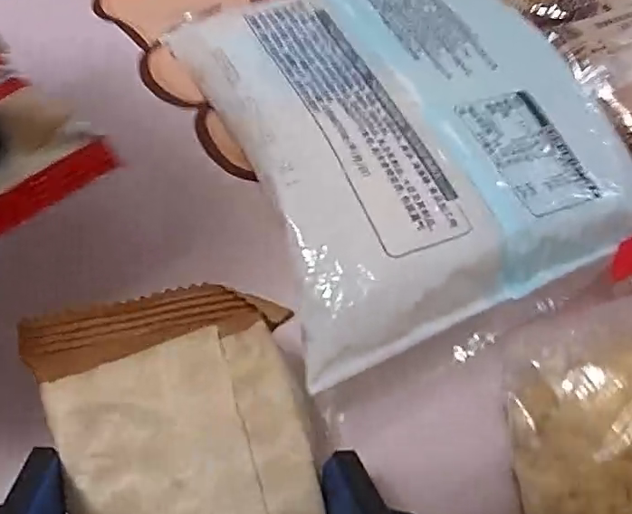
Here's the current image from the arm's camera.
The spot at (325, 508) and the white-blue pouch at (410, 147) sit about 3.6 inches from each other.
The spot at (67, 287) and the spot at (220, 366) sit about 2.7 inches from each other.
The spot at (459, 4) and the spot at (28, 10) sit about 7.5 inches from each other.
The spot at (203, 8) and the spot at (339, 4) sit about 2.8 inches from each other.
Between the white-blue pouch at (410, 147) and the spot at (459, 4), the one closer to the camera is the white-blue pouch at (410, 147).
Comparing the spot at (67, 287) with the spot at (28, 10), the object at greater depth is the spot at (28, 10).
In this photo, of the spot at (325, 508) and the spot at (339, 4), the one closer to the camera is the spot at (325, 508).
